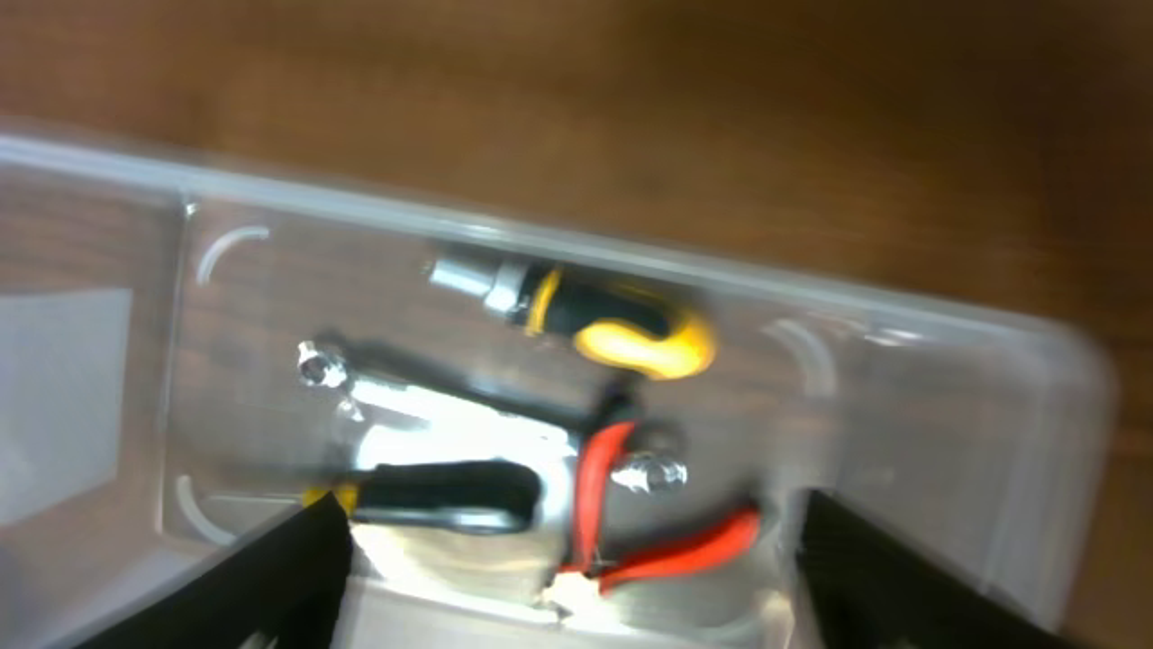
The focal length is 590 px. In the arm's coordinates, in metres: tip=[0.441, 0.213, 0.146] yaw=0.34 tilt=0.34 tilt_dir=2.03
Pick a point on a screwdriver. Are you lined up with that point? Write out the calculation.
Screwdriver: at (635, 330)
Spot straight below the gripper: (589, 372)
Error right in the image ≈ 0.017 m
Error up in the image ≈ 0.022 m
Image right, in the arm's axes = (cos(yaw), sin(yaw)) = (cos(0.34), sin(0.34)) = (0.943, 0.333)
Image up, in the arm's axes = (-sin(yaw), cos(yaw)) = (-0.333, 0.943)
Move = error right × image right + error up × image up = 0.017 × (0.943, 0.333) + 0.022 × (-0.333, 0.943) = (0.009, 0.026) m
Goal = tip + move = (0.441, 0.213) + (0.009, 0.026) = (0.450, 0.239) m
Length of the move = √(0.009² + 0.026²) = 0.028 m
Lined up (within 0.02 m)? 0.028 ≥ 0.02, so no
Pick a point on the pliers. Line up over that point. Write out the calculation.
Pliers: at (698, 552)
Spot straight below the gripper: (589, 372)
Error right in the image ≈ 0.048 m
Error up in the image ≈ -0.078 m
Image right, in the arm's axes = (cos(yaw), sin(yaw)) = (cos(0.34), sin(0.34)) = (0.943, 0.333)
Image up, in the arm's axes = (-sin(yaw), cos(yaw)) = (-0.333, 0.943)
Move = error right × image right + error up × image up = 0.048 × (0.943, 0.333) + (-0.078) × (-0.333, 0.943) = (0.071, -0.058) m
Goal = tip + move = (0.441, 0.213) + (0.071, -0.058) = (0.512, 0.155) m
Length of the move = √(0.071² + (-0.058)²) = 0.092 m
Lined up before the move (within 0.02 m)? 0.092 ≥ 0.02, so no
